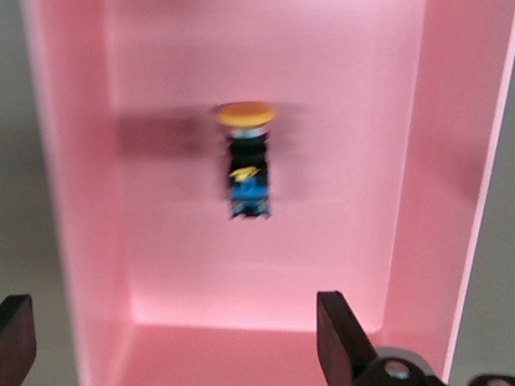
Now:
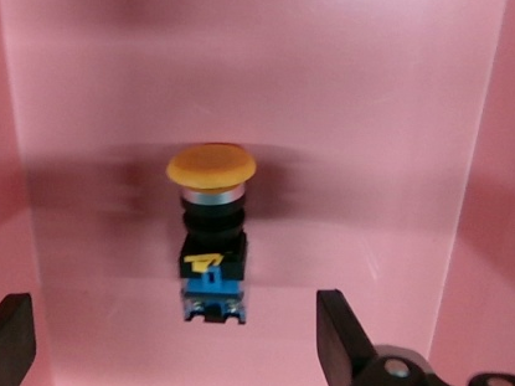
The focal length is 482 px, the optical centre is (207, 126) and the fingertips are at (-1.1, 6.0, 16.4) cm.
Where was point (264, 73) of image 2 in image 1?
[276, 55]
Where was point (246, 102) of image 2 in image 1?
[265, 74]
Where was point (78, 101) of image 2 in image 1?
[155, 74]
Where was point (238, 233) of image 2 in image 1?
[263, 159]
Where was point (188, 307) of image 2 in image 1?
[232, 209]
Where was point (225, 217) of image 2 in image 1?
[256, 145]
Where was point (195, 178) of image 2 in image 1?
[237, 120]
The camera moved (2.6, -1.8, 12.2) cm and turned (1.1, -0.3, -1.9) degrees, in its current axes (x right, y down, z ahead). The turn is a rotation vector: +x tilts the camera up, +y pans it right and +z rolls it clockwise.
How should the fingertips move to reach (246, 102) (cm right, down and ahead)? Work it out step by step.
In image 1: (265, 74)
Lens distortion: small
With the camera's turn undone = (265, 74) rotated by (-1.1, 0.3, 1.9) degrees = (269, 85)
Disparity in x = 269 - 246 = 23 px
Pixels from centre = 269 - 207 = 62 px
Depth = (focal length * move right - pixels from centre * move ahead) / disparity = (482 * 2.6 - 62 * 12.2) / 23 = (1253.2 - 756.4) / 23 = 496.8 / 23 = 21.6 cm
Right of the camera = (x - centre x) * depth / focal length = (246 - 207) * 21.6 / 482 = 1.7 cm
Down from the camera = (y - centre y) * depth / focal length = (102 - 126) * 21.6 / 482 = -1.1 cm
From the fingertips = (right, down, depth) - fingertips = (1.7, -1.1, 21.6) - (-1.1, 6.0, 16.4) = (2.8, -7.1, 5.2) cm
Is that point where the fingertips would close? no
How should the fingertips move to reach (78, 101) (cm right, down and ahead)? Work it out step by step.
In image 1: (155, 74)
Lens distortion: small
With the camera's turn undone = (155, 74) rotated by (-1.1, 0.3, 1.9) degrees = (159, 82)
Disparity in x = 159 - 78 = 81 px
Pixels from centre = 159 - 207 = -48 px
Depth = (focal length * move right - pixels from centre * move ahead) / disparity = (482 * 2.6 - (-48) * 12.2) / 81 = (1253.2 - (-585.6)) / 81 = 1838.8 / 81 = 22.7 cm
Right of the camera = (x - centre x) * depth / focal length = (78 - 207) * 22.7 / 482 = -6.1 cm
Down from the camera = (y - centre y) * depth / focal length = (101 - 126) * 22.7 / 482 = -1.2 cm
From the fingertips = (right, down, depth) - fingertips = (-6.1, -1.2, 22.7) - (-1.1, 6.0, 16.4) = (-5.0, -7.2, 6.3) cm
Is that point where the fingertips would close? no
